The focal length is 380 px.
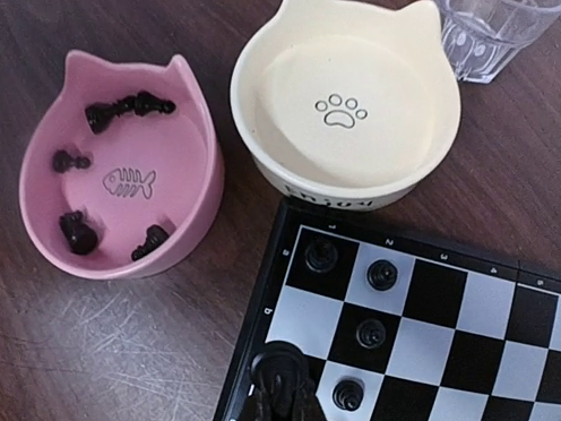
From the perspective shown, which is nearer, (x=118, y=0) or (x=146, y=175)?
(x=146, y=175)

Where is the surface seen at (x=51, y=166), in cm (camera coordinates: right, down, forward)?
(-14.8, -2.8, 21.7)

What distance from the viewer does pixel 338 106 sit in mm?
224

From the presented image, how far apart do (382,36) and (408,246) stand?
5.19 inches

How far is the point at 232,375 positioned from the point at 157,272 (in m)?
0.073

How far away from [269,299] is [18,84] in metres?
0.278

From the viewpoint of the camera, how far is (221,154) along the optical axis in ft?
0.723

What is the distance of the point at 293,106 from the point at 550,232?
0.185m

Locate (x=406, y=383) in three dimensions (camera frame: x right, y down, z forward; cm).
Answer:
(6.6, 8.9, 17.9)

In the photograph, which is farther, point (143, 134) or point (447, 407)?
point (143, 134)

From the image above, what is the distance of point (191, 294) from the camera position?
0.214 metres

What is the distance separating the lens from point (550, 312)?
7.09 inches

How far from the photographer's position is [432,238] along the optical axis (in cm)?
19.7

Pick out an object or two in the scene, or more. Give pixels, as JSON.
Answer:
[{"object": "pink bowl", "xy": [203, 182]}]

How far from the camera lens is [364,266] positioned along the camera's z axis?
0.196 meters

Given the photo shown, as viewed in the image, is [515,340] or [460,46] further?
[460,46]

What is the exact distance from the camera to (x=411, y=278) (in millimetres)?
192

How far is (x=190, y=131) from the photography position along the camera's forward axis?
0.228 meters
